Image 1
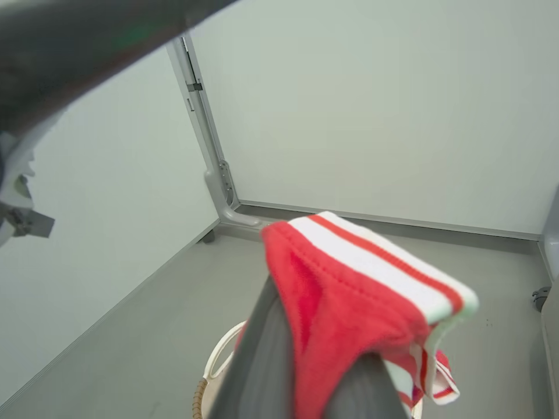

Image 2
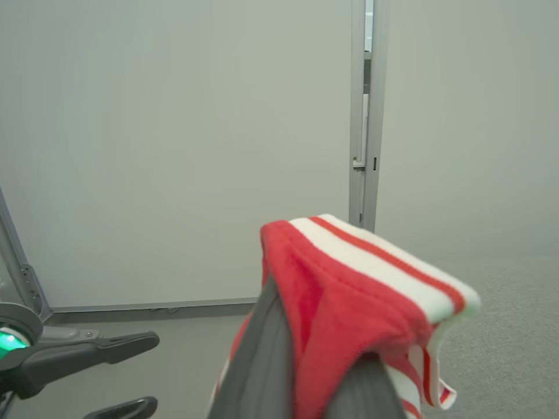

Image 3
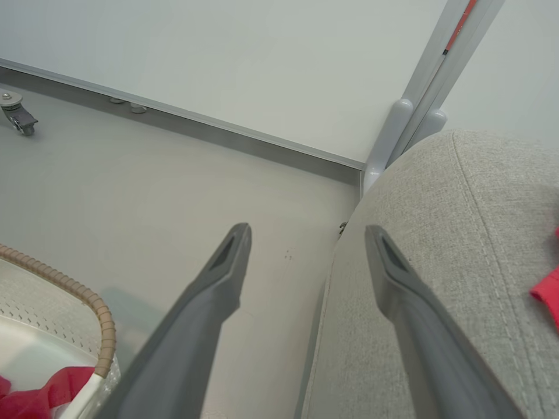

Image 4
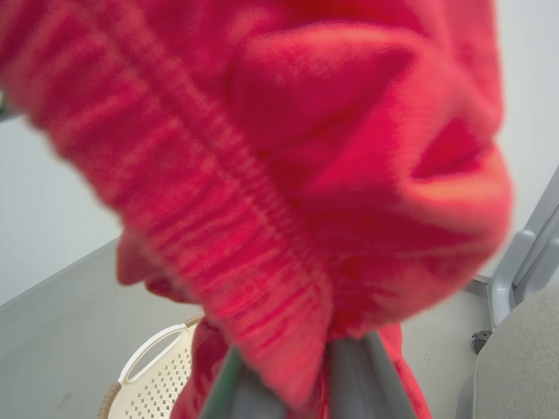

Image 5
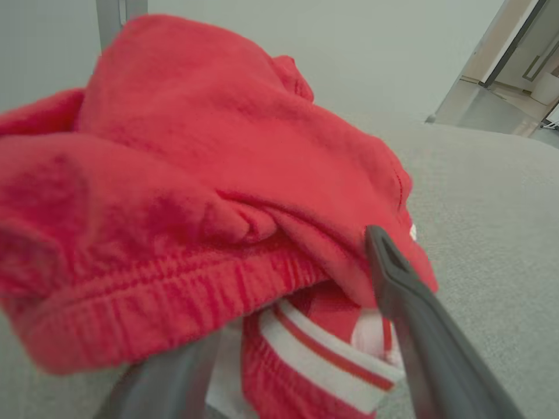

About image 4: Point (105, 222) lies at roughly 0.740 meters from the camera.
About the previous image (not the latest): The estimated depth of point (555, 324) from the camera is 0.311 meters.
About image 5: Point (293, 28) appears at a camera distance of 0.612 meters.
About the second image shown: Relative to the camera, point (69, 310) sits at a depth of 0.917 meters.
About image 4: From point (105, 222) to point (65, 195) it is 0.122 meters.
